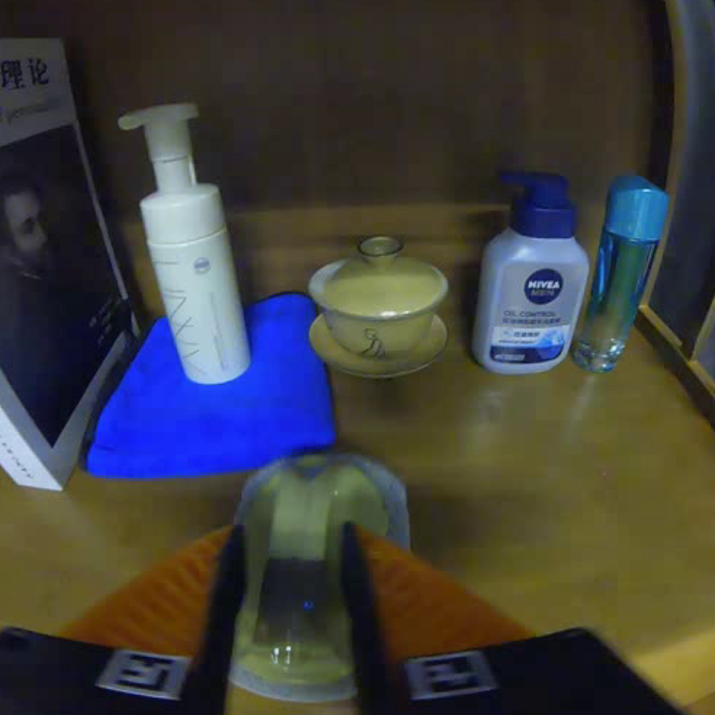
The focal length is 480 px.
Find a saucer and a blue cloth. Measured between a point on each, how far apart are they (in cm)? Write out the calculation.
Saucer: at (372, 368), depth ≈ 27.6 cm
Blue cloth: at (179, 426), depth ≈ 23.5 cm
Difference in the image plane ≈ 10.9 cm
Depth difference = 27.6 - 23.5 = 4.1 cm
Total distance = sqrt(difference in the image plane^2 + depth difference^2) = sqrt(10.9^2 + 4.1^2) = 11.6 cm
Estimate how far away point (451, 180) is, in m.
0.289
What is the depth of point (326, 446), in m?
0.237
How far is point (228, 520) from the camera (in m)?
0.208
